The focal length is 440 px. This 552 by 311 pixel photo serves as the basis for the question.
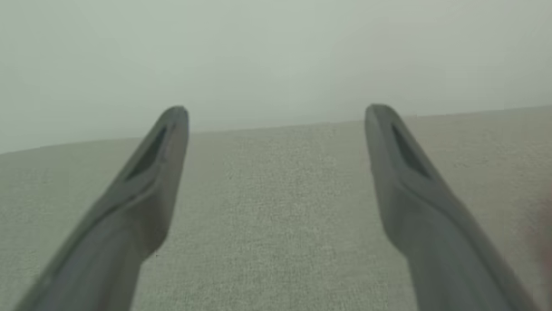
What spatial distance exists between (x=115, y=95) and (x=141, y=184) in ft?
1.86

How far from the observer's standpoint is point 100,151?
466 mm

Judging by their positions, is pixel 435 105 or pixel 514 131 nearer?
pixel 514 131

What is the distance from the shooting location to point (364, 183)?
37.0 centimetres

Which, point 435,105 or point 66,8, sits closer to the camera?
point 66,8

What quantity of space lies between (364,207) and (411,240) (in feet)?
0.86

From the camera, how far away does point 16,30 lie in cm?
55.6

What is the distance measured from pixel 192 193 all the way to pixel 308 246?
0.372 ft

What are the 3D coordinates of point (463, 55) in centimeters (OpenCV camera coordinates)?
(26.6, -14.1, 61.5)

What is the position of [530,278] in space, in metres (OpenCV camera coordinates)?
(0.156, 0.075, 0.279)

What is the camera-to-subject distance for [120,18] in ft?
1.83

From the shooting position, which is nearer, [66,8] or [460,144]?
[460,144]

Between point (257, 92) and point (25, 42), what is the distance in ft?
1.03

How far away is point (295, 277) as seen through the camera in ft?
0.95

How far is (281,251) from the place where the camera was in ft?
1.01

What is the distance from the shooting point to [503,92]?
0.65 m

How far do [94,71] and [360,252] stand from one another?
45.3 centimetres

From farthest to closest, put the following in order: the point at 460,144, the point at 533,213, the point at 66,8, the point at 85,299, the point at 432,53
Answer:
the point at 432,53, the point at 66,8, the point at 460,144, the point at 533,213, the point at 85,299

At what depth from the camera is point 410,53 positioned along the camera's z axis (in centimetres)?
60.8

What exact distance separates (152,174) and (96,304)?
2.6cm

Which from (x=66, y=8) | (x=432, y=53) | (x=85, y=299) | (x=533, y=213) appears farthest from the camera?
(x=432, y=53)

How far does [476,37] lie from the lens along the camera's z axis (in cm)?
60.2

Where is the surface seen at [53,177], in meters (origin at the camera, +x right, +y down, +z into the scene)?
(-0.212, 0.020, 0.423)
